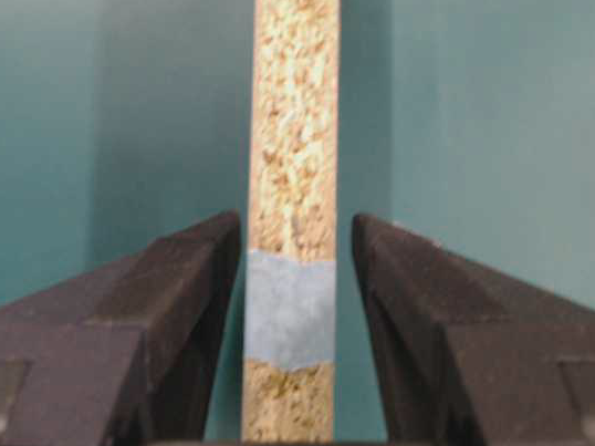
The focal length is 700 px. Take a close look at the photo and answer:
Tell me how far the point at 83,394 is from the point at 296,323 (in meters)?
0.054

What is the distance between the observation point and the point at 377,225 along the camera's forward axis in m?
0.136

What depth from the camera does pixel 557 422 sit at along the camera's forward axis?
0.065m

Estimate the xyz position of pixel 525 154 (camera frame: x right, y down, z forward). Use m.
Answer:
(0.056, -0.017, 0.175)

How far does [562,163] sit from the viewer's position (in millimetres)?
176

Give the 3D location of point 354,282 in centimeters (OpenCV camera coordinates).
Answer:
(1.4, 1.4, 16.9)

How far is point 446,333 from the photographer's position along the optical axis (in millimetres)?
78

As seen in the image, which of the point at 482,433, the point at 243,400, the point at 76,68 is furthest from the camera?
the point at 76,68

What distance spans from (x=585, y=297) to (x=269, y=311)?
0.303ft

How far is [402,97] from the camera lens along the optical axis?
17.4 centimetres

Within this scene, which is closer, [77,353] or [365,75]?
[77,353]

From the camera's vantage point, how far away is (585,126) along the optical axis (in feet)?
0.580

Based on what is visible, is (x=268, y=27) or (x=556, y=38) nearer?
(x=268, y=27)

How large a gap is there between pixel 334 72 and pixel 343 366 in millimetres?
75

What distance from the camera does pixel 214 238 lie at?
12.1 cm

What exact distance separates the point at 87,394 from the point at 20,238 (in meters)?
0.107

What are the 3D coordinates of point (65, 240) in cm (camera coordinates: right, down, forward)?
(-5.5, 0.4, 16.5)

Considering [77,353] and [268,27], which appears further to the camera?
[268,27]

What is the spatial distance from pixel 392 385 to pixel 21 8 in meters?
0.126

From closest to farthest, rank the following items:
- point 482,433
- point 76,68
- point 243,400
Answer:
1. point 482,433
2. point 243,400
3. point 76,68

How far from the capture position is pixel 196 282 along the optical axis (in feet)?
0.333

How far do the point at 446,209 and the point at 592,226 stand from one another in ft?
0.119

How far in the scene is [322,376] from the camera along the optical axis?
0.119 metres
